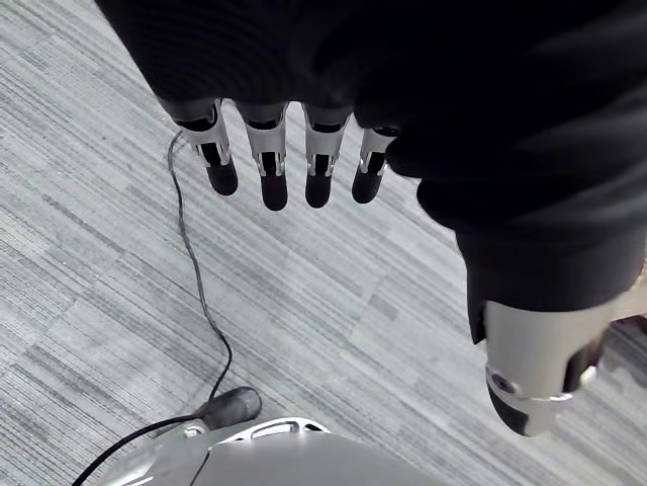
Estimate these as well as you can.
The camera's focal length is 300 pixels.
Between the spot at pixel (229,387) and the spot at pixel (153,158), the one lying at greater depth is the spot at pixel (153,158).
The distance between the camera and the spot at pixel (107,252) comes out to 0.523 m.
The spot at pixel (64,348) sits 0.466 m from the camera.
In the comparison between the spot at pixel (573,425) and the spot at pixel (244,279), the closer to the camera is the spot at pixel (244,279).
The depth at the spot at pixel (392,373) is 0.597 m.
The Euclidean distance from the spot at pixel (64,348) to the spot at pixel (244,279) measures 0.283 m.
